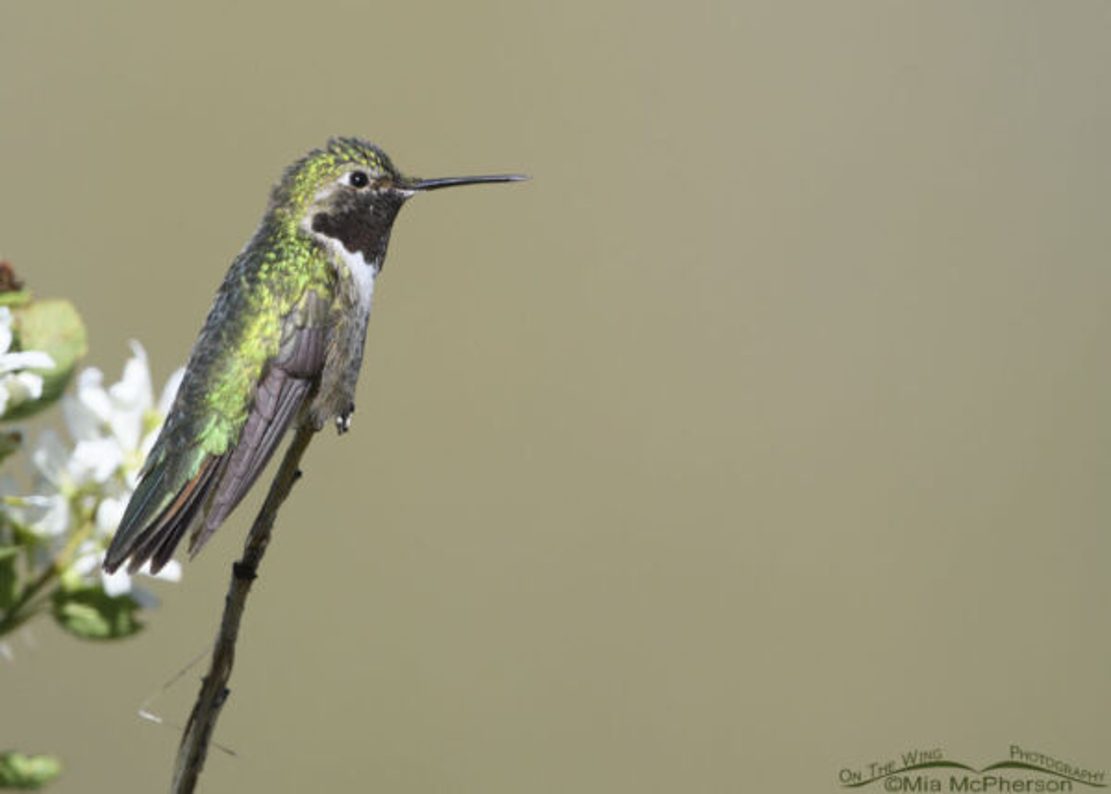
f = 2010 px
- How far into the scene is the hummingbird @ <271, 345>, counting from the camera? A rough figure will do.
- 30 centimeters
